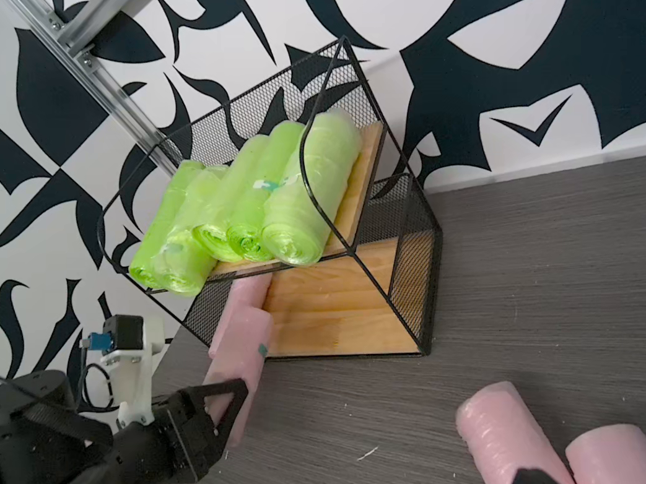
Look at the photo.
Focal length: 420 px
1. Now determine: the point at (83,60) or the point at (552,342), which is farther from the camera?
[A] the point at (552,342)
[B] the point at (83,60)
B
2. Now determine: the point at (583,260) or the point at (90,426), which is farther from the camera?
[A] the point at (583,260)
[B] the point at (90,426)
A
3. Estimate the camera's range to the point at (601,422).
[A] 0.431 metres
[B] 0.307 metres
B
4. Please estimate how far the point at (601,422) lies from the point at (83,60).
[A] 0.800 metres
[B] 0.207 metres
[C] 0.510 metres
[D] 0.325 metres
A
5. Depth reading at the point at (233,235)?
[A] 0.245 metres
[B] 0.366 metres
B
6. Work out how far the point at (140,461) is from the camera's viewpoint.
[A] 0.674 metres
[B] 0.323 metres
B
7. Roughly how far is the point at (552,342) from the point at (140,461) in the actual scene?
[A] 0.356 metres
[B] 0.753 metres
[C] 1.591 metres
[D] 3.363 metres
A
